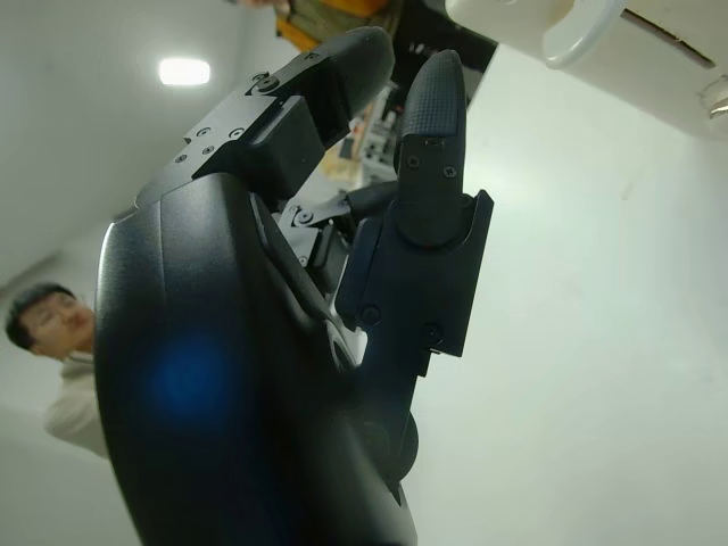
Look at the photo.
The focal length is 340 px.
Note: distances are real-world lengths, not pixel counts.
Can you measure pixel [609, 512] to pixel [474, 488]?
13.5 cm.
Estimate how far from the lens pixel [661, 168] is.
21.5 cm.
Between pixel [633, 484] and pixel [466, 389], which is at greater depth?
Pixel [466, 389].
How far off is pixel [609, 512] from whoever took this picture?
18.9 cm.
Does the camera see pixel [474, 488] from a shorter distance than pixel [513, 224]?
Yes.
